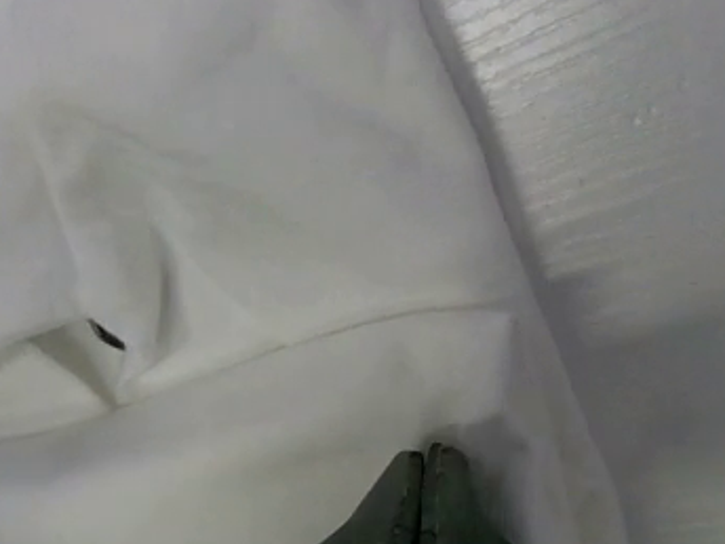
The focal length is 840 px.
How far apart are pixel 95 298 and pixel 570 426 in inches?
3.83

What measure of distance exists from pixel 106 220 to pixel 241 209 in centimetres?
3.0

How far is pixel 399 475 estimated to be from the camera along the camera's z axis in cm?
12.8

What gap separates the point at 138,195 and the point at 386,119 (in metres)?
0.053

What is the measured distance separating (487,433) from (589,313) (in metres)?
0.028

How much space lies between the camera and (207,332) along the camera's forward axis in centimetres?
17.5

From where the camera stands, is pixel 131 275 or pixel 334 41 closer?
pixel 334 41

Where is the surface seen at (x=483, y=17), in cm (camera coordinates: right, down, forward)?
(2.0, -4.1, 13.9)

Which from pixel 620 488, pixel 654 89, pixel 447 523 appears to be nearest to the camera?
pixel 447 523

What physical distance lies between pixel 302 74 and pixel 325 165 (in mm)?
15

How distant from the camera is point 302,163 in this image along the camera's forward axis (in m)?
0.150

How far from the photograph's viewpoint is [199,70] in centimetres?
14.9

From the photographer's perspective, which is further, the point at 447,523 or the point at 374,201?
the point at 374,201

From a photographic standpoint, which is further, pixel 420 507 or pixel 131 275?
pixel 131 275

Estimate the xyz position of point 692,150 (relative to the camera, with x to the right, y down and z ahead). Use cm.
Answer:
(5.3, -2.0, 13.1)

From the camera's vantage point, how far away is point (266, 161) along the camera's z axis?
0.497 ft

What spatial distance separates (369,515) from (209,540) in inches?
3.06

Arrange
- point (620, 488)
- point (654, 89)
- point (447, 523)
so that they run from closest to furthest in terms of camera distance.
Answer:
point (447, 523)
point (654, 89)
point (620, 488)

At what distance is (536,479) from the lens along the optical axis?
0.479 feet

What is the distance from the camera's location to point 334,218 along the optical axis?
0.500ft

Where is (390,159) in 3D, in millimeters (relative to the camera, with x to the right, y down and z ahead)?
(5, -19, 146)

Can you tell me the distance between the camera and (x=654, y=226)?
0.137 metres

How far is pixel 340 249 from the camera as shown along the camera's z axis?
15.5cm
